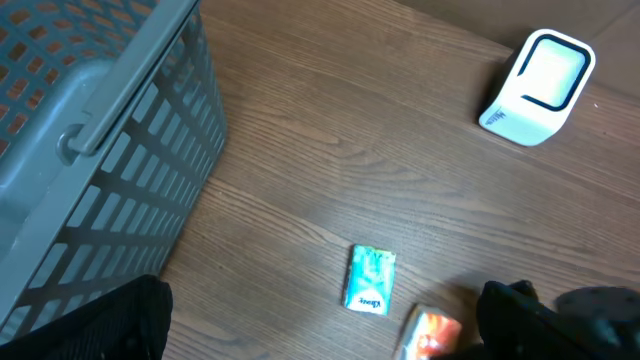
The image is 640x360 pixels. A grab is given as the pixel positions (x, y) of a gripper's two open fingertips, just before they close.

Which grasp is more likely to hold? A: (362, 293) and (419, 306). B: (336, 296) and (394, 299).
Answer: B

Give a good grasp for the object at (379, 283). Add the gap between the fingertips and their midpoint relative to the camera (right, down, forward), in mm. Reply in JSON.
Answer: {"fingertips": [[339, 273], [397, 283]], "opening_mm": 73, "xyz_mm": [59, 121, 405]}

